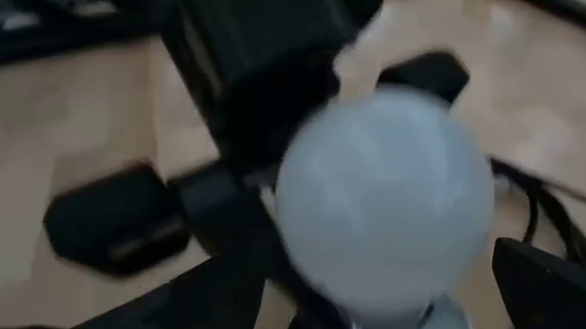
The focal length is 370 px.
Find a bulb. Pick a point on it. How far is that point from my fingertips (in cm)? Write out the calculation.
Where the fingertips would meet: pixel (381, 247), depth ≈ 10.9 cm
Bulb: pixel (384, 182), depth ≈ 8.8 cm
Forward = object depth - fingertip depth = 8.8 - 10.9 = -2.1 cm
Right of the fingertips ≈ -0.1 cm
Down from the fingertips ≈ -1.9 cm
Total distance = sqrt(forward^2 + right^2 + down^2) = sqrt((-2.1)^2 + (-0.1)^2 + (-1.9)^2) = 2.8 cm
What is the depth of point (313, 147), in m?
0.094
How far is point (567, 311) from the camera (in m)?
0.076
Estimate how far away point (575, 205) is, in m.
0.271
